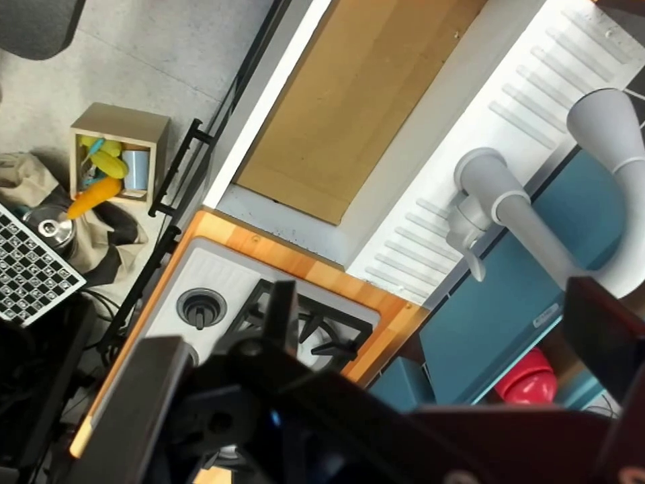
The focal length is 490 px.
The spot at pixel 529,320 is 15.6 cm above the counter.
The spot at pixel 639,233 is 21.9 cm above the counter.
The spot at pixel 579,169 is 6.9 cm above the counter.
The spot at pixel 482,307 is 10.3 cm above the counter.
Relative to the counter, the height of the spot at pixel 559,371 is 15.1 cm.
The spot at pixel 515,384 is 16.3 cm above the counter.
